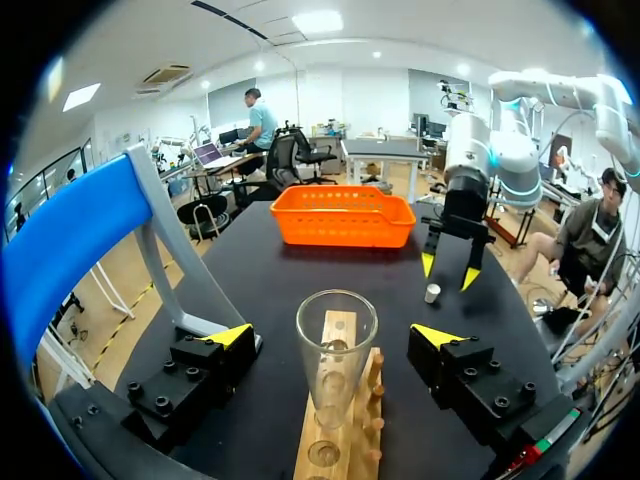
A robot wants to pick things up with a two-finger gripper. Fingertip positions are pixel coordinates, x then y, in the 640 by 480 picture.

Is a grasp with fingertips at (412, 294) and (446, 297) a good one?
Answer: Yes

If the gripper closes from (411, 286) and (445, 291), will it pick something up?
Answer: No

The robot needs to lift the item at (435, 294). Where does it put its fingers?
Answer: [[418, 300], [441, 294]]

